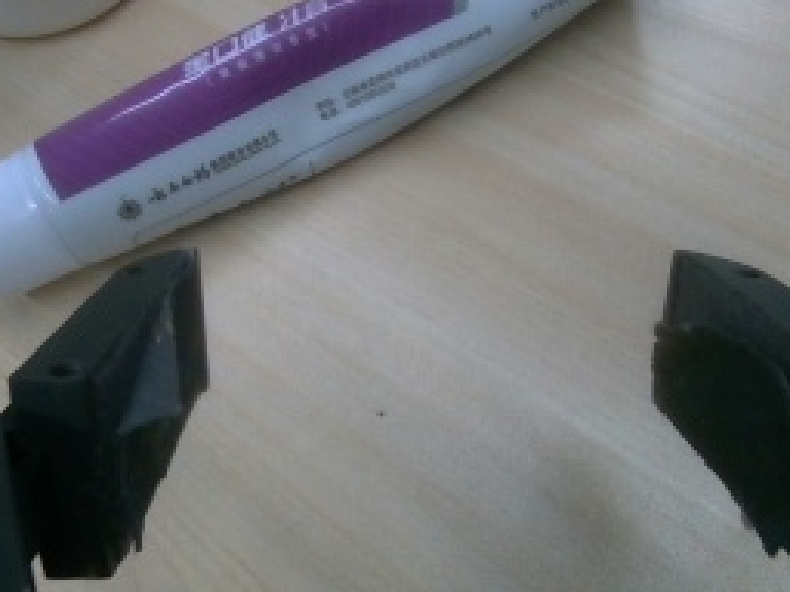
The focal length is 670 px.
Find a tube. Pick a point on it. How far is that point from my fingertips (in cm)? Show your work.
Where the fingertips would meet: pixel (422, 282), depth ≈ 11.2 cm
Tube: pixel (294, 94), depth ≈ 15.2 cm
Forward = object depth − fingertip depth = 15.2 − 11.2 = 4.0 cm
Right of the fingertips ≈ -2.6 cm
Down from the fingertips ≈ -4.0 cm
Total distance = √(forward² + right² + down²) = √(4.0² + (-2.6)² + (-4.0)²) = 6.2 cm
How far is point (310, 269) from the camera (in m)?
0.156
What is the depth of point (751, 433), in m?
0.076
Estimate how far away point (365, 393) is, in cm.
13.9
